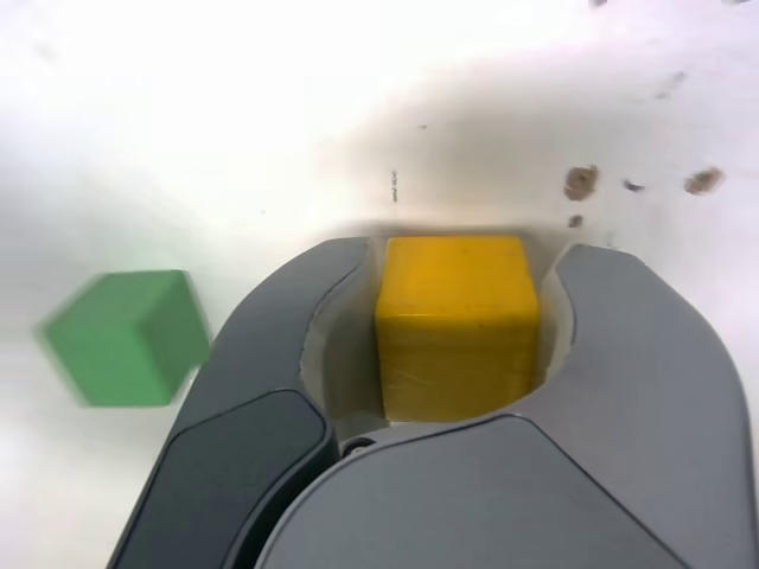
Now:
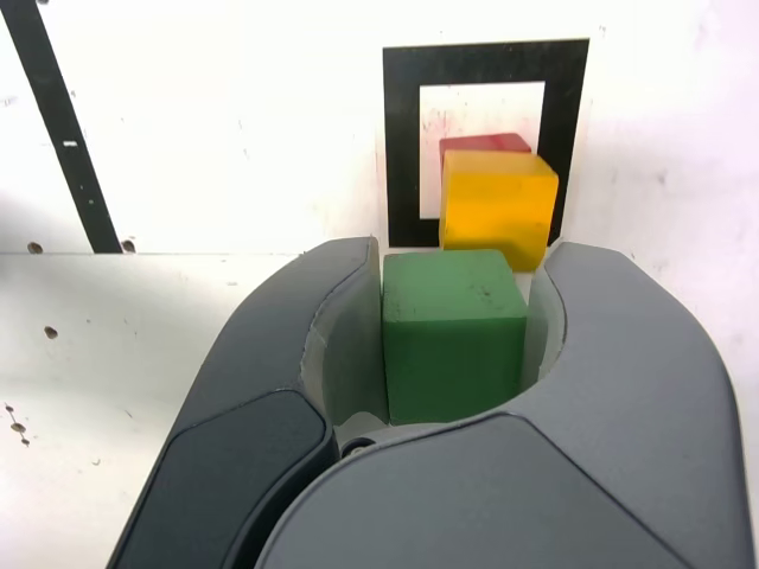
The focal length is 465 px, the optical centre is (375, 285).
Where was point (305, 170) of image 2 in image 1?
out of view
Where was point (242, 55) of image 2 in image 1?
out of view
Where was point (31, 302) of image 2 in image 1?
out of view
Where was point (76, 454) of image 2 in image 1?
out of view
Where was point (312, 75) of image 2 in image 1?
out of view
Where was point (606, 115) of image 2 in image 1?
out of view
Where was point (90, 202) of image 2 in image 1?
out of view
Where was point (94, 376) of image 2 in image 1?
out of view
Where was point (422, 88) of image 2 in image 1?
out of view
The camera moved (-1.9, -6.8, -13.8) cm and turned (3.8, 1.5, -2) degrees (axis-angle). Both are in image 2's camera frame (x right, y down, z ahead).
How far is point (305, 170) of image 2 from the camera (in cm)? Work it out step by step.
Same point in image 1: out of view, so can't triangulate
Estimated depth: about 25.7 cm
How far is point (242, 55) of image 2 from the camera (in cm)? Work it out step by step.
Same point in image 1: out of view, so can't triangulate
Estimated depth: about 23.2 cm
